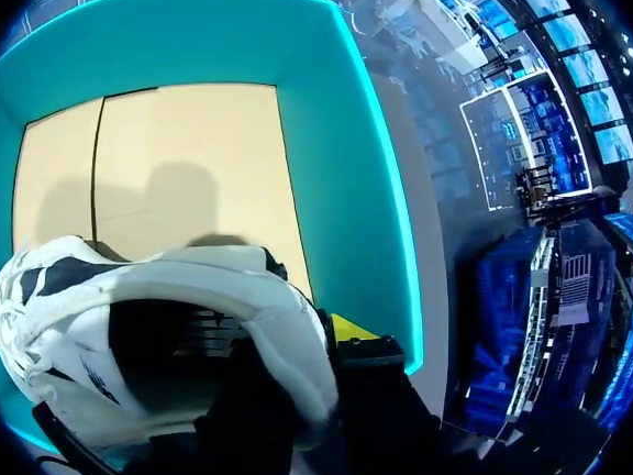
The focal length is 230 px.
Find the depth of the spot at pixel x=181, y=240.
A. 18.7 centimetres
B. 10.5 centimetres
A. 18.7 centimetres
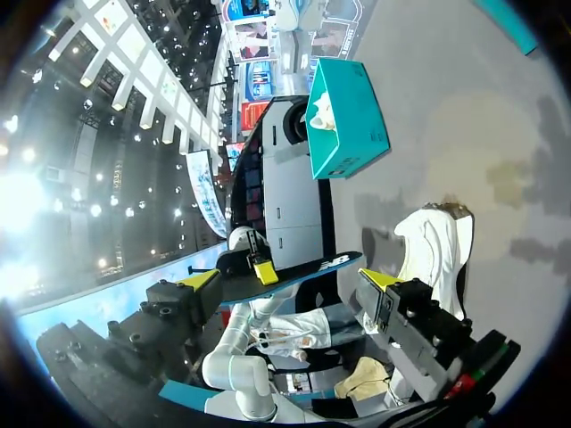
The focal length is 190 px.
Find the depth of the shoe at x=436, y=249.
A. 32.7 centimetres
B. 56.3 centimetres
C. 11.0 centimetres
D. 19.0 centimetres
D. 19.0 centimetres
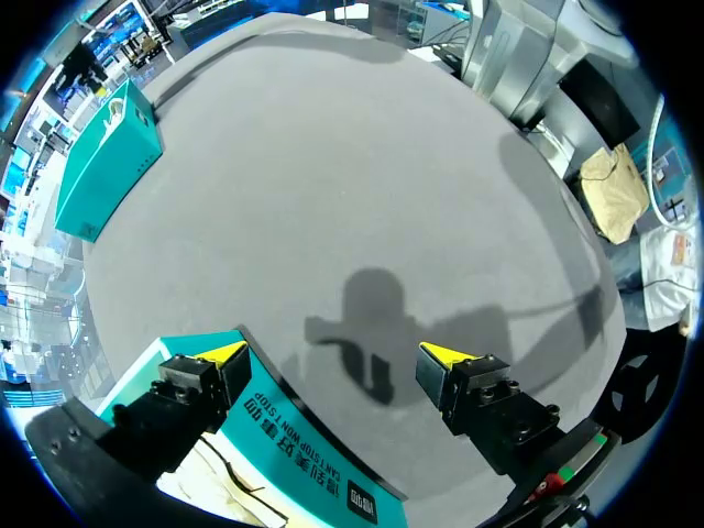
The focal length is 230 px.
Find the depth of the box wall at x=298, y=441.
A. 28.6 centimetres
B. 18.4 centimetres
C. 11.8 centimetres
B. 18.4 centimetres
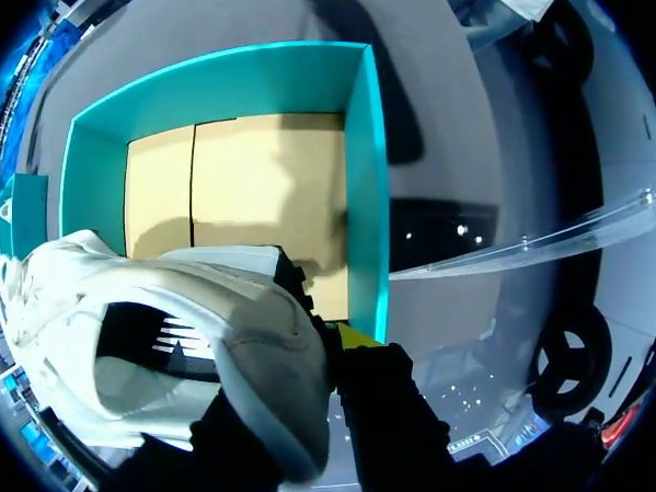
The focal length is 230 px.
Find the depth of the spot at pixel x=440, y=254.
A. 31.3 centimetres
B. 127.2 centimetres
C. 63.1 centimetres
A. 31.3 centimetres
